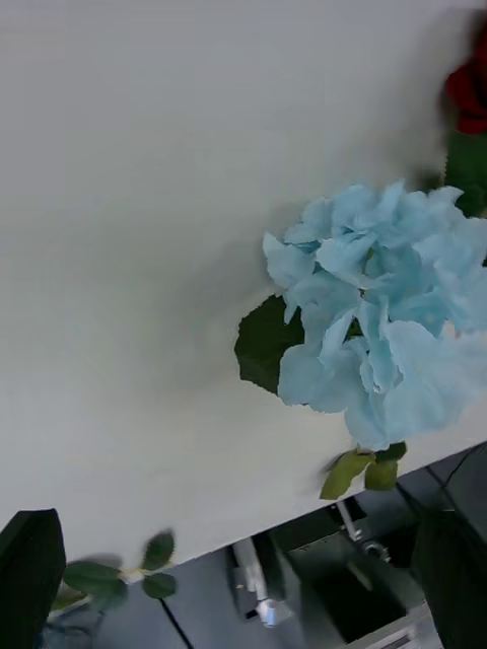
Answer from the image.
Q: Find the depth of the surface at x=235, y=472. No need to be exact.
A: The surface at x=235, y=472 sits 360 millimetres from the camera.
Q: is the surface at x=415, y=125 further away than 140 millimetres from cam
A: yes
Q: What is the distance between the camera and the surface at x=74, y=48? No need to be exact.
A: In this image, the depth of the surface at x=74, y=48 is roughly 182 millimetres.
